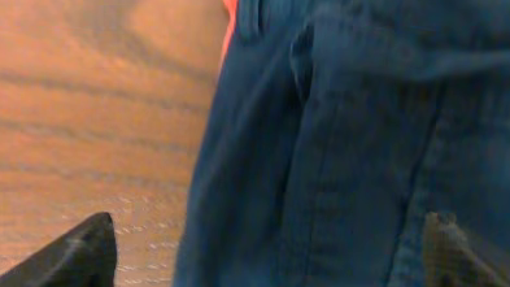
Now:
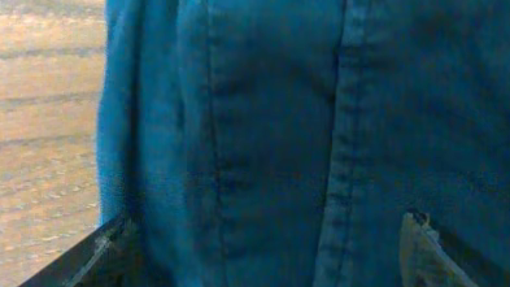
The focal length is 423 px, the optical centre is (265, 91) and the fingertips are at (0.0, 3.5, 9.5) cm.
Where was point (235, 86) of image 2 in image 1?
[337, 185]
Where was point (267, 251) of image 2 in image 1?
out of view
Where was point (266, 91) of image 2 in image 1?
[358, 194]
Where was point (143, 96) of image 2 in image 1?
[249, 174]
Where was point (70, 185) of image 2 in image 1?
[134, 224]
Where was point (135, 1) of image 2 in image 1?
[261, 97]
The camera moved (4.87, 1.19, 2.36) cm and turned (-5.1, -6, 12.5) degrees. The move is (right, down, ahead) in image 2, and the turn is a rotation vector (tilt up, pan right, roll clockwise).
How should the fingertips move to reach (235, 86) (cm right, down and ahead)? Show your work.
Same point in image 1: (337, 185)
Lens distortion: small
Without the rotation = (337, 185) rotated by (5.1, 6, -12.5) degrees = (397, 126)
Parallax in x = 397 - 235 = 162 px
Pixels from centre = 397 - 265 = 132 px
Depth = (focal length · move right - pixels from centre · move ahead) / parallax = (423 · 4.87 - 132 · 2.36) / 162 = (2060.01 - 311.52) / 162 = 1748.49 / 162 = 10.8 cm
Right of the camera = (x - centre x) · depth / focal length = (235 - 265) · 10.8 / 423 = -0.8 cm
Down from the camera = (y - centre y) · depth / focal length = (86 - 91) · 10.8 / 423 = -0.1 cm
Offset = (right, down, depth) - fingertips = (-0.8, -0.1, 10.8) - (0.0, 3.5, 9.5) = (-0.8, -3.6, 1.3) cm
Is that point where the fingertips would close? no
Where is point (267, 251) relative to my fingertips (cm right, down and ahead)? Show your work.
Same point in image 1: out of view, so can't triangulate
Depth by eye ≈ 10.6 cm
Right of the camera = (x - centre x) · depth / focal length = (267 - 265) · 10.6 / 423 = 0.1 cm
Down from the camera = (y - centre y) · depth / focal length = (251 - 91) · 10.6 / 423 = 4.0 cm
Offset = (right, down, depth) - fingertips = (0.1, 4.0, 10.6) - (0.0, 3.5, 9.5) = (0.1, 0.5, 1.1) cm
Is that point where the fingertips would close? maybe
